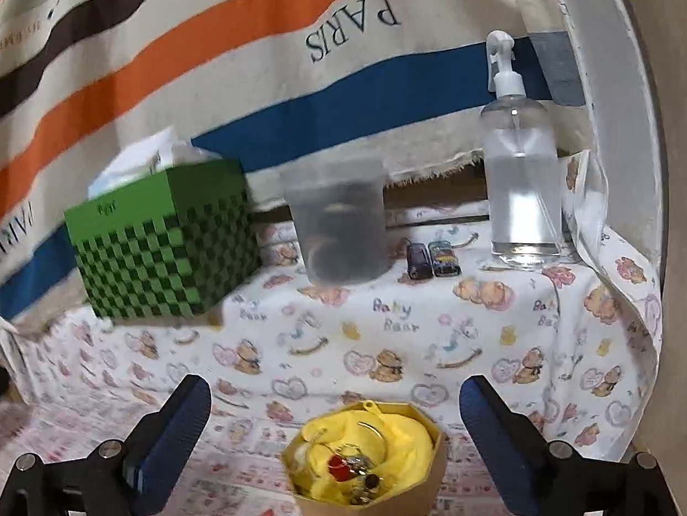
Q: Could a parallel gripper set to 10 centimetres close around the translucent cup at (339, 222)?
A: yes
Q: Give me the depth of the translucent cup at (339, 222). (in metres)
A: 0.277 metres
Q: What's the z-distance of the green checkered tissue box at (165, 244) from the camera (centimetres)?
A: 26.7 centimetres
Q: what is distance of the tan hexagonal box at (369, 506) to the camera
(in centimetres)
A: 17.8 centimetres
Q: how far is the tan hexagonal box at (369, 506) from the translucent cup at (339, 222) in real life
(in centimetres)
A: 21.5 centimetres
